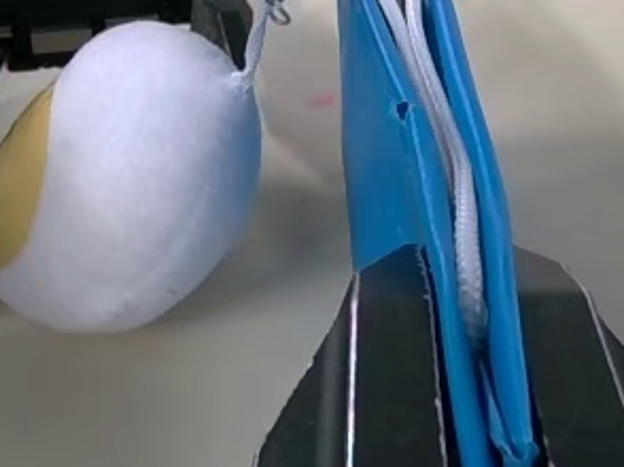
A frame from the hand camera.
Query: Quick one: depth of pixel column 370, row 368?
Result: 6.9 cm
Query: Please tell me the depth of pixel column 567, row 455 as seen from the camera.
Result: 6.0 cm
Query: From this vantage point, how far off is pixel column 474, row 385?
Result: 6.8 cm
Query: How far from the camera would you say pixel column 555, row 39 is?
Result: 25.0 cm
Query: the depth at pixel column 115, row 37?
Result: 18.5 cm
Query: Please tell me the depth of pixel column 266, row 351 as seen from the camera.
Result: 18.1 cm
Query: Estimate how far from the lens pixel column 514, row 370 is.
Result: 6.7 cm
